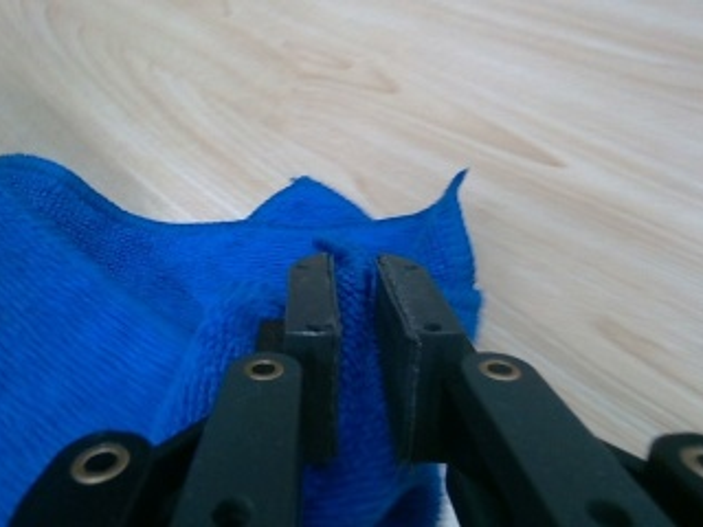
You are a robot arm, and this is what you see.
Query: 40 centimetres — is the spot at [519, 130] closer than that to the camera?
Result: Yes.
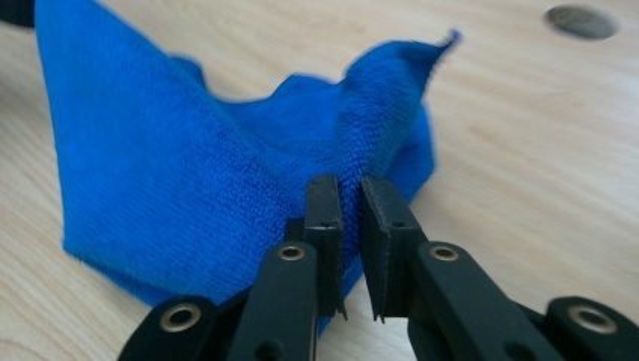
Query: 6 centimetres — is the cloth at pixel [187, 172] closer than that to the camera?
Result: No.
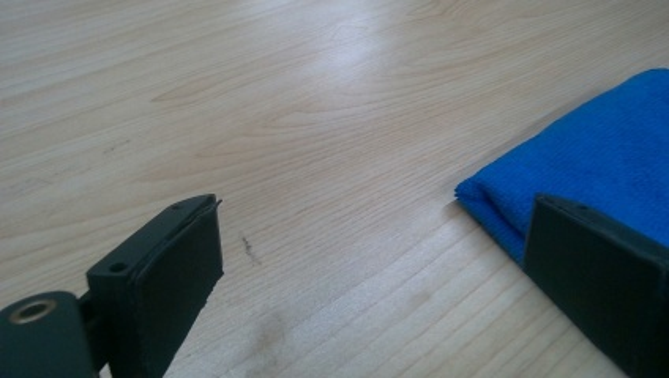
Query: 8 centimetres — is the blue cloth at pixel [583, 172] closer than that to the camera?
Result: No.
